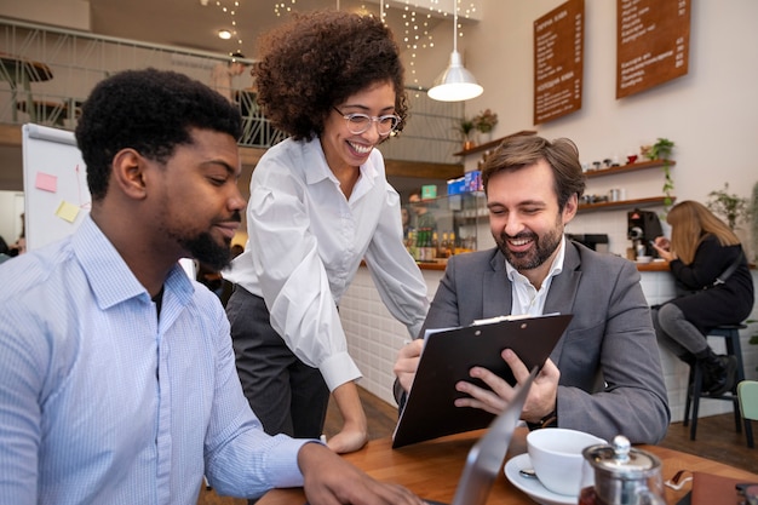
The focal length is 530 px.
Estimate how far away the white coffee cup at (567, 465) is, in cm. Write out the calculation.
Endpoints: (527, 442), (605, 442)
True span: about 11.0 cm
Span in pixels = 605 - 527 = 78 px
Distance = focal length * true span / span in pixels = 530 * 11.0 / 78 = 74.7 cm
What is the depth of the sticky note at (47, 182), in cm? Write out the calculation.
Endpoints: (34, 179), (57, 185)
True span: about 10.1 cm
Span in pixels = sqrt((57 - 34)^2 + (185 - 179)^2) = 24 px
Distance = focal length * true span / span in pixels = 530 * 10.1 / 24 = 223.0 cm
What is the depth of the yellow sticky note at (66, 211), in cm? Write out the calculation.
Endpoints: (58, 206), (77, 216)
True span: about 9.8 cm
Span in pixels = sqrt((77 - 58)^2 + (216 - 206)^2) = 21 px
Distance = focal length * true span / span in pixels = 530 * 9.8 / 21 = 247.3 cm
